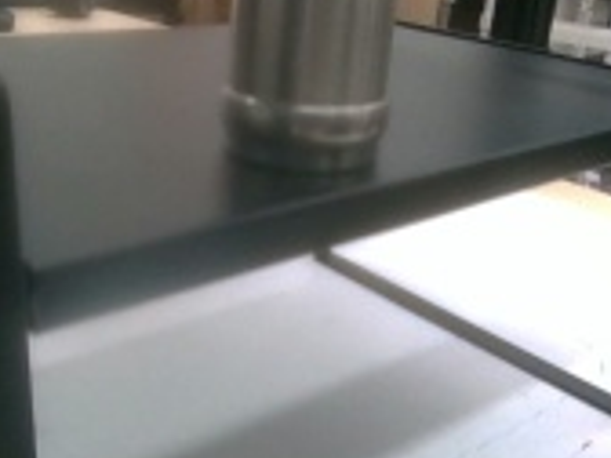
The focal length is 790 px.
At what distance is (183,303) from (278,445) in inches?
4.89

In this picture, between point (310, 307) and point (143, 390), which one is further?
point (310, 307)

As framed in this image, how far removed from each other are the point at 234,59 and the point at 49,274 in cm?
8.0

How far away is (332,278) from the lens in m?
0.478

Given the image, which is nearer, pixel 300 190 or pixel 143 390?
pixel 300 190

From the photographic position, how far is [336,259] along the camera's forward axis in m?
0.495

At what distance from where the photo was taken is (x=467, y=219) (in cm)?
58.9

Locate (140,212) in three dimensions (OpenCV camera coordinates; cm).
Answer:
(-3.4, -0.3, 15.7)

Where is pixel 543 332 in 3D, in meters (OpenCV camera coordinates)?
(0.128, 0.056, 0.446)

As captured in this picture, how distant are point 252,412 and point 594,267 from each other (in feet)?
0.940

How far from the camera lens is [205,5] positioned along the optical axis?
8.639 feet

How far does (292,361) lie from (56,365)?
0.113m

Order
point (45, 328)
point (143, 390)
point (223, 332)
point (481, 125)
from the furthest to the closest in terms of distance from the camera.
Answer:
point (223, 332) → point (143, 390) → point (481, 125) → point (45, 328)

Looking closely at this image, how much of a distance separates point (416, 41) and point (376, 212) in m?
0.227

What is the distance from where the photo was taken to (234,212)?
16.2cm

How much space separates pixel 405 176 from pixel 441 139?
0.038 m

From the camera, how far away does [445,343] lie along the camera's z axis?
16.64 inches

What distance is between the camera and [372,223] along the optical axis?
18.9 cm

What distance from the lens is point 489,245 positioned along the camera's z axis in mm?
550

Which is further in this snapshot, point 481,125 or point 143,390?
point 143,390

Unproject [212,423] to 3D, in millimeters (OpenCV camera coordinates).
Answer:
(-40, 83, 336)

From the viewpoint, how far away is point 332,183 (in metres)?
0.184

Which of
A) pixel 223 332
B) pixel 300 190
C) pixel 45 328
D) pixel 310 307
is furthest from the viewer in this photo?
pixel 310 307
